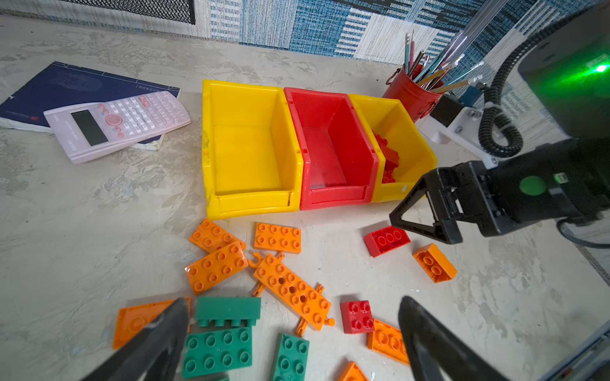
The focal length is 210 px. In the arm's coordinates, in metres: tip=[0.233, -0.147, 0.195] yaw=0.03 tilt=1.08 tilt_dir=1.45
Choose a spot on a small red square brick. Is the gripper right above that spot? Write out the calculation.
Small red square brick: at (356, 317)
Where the gripper would land: (250, 325)
Offset right in the image: about 0.127 m
Offset up in the image: about 0.009 m
Image right, in the arm's axes = (cos(yaw), sin(yaw)) = (cos(0.03), sin(0.03)) = (1.000, 0.030)
Image up, in the arm's axes = (-sin(yaw), cos(yaw)) = (-0.030, 1.000)
Move = offset right * image right + offset up * image up = 0.127 * (1.000, 0.030) + 0.009 * (-0.030, 1.000) = (0.127, 0.013) m
Goal = tip + move = (0.233, -0.147) + (0.127, 0.013) = (0.360, -0.134) m
Length of the move = sqrt(0.127^2 + 0.013^2) = 0.128 m
Lined up (within 0.02 m)? 0.128 >= 0.02, so no
